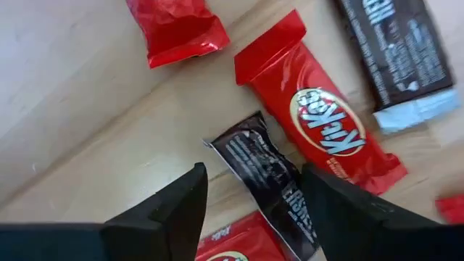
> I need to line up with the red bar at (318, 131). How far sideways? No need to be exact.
1 in to the right to line up with the red bar at (318, 131).
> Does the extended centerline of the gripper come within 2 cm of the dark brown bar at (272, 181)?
yes
